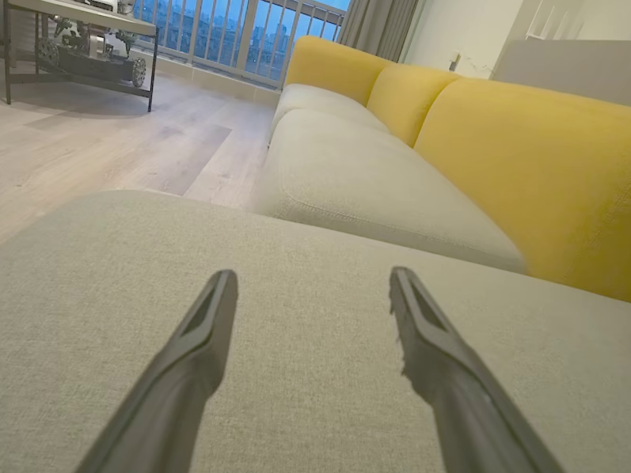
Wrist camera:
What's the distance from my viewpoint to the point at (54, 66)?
approx. 1.91 m

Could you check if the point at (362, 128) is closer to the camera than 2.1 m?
yes

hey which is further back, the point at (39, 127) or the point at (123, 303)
the point at (39, 127)

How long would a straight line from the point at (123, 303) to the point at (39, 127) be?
approx. 1.48 m

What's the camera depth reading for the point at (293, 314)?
approx. 0.33 m

